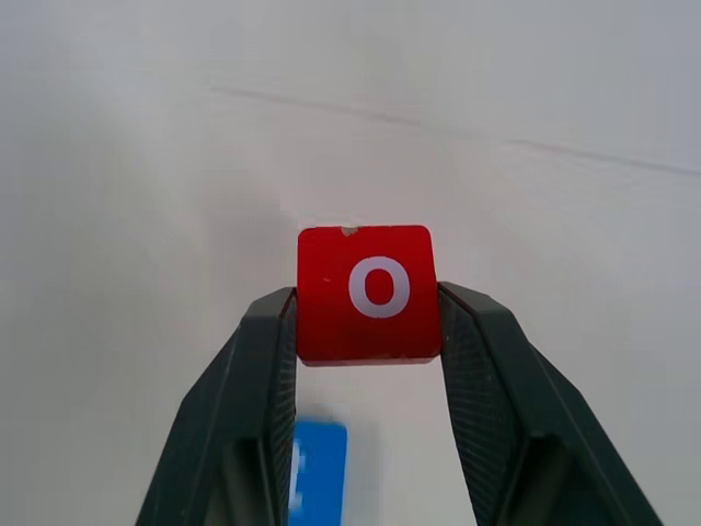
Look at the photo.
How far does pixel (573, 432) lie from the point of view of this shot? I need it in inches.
2.4 inches or so.
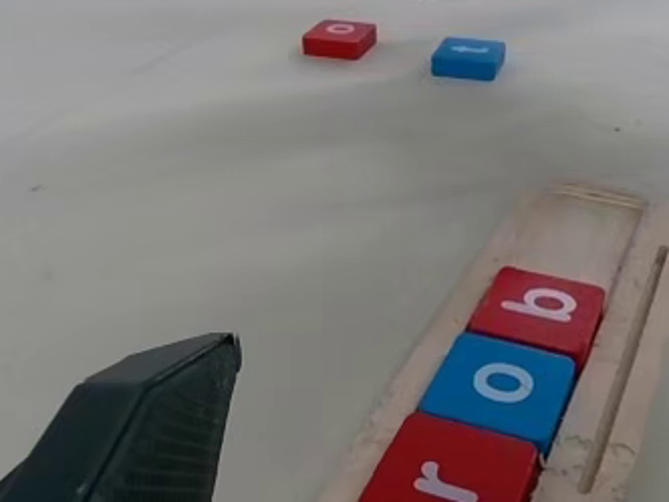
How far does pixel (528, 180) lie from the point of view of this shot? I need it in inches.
12.6 inches or so.
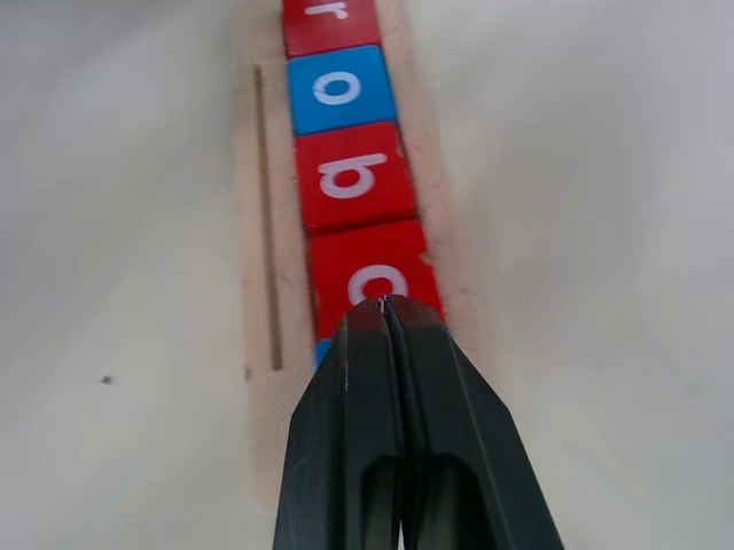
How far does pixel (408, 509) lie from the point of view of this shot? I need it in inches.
2.5 inches or so.
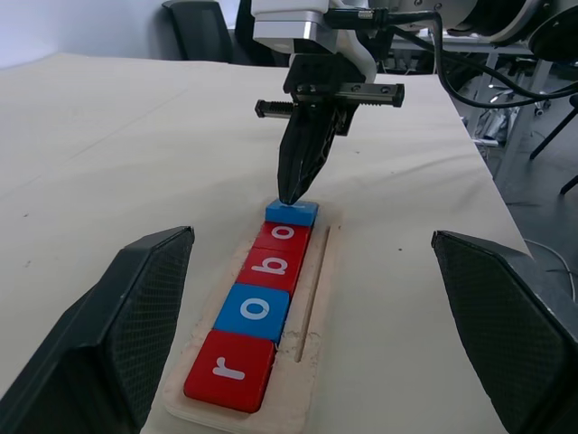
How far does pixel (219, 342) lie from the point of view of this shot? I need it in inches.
6.1 inches or so.
